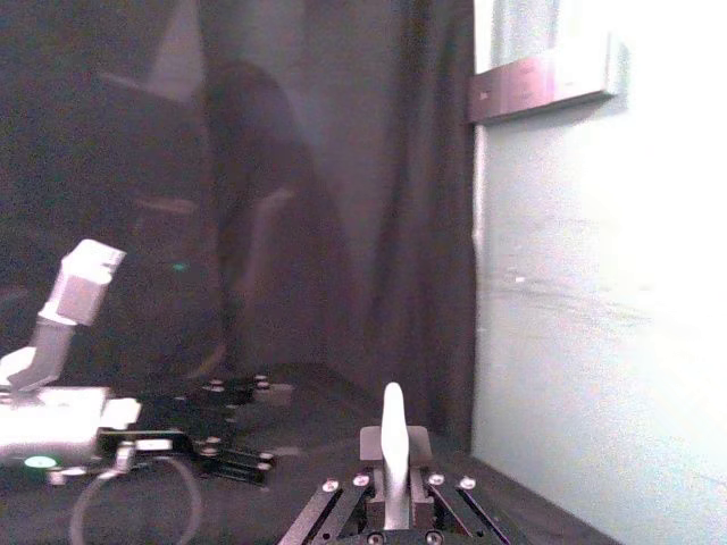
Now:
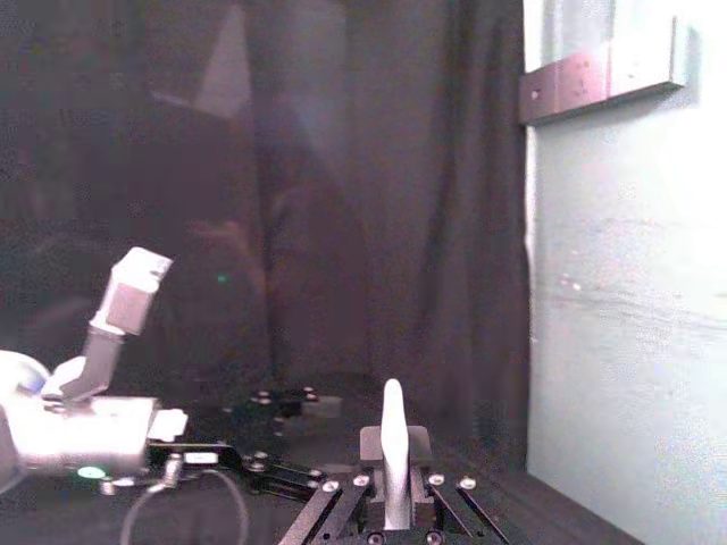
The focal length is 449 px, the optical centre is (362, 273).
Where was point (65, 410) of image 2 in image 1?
[13, 401]
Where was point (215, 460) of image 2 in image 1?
[167, 446]
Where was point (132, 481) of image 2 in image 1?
[83, 470]
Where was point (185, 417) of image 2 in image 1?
[138, 405]
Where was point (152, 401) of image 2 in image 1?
[104, 391]
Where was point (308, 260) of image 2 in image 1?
[263, 251]
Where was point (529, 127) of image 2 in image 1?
[478, 126]
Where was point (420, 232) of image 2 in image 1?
[374, 224]
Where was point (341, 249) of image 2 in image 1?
[296, 240]
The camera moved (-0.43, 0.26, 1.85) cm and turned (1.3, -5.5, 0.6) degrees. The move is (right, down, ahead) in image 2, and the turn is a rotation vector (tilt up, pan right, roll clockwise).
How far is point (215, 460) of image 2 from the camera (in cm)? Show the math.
Same point in image 1: (167, 446)
Lens distortion: small
Without the rotation = (167, 446) rotated by (-1.3, 5.5, -0.6) degrees = (217, 453)
Shift in y = 453 - 460 = -7 px, too small to triangulate
Depth ~ 34.1 cm
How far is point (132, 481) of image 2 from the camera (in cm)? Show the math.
Same point in image 1: (83, 470)
Lens distortion: small
Without the rotation = (83, 470) rotated by (-1.3, 5.5, -0.6) degrees = (139, 474)
Shift in x = 139 - 132 = 7 px, too small to triangulate
Depth ~ 34.9 cm
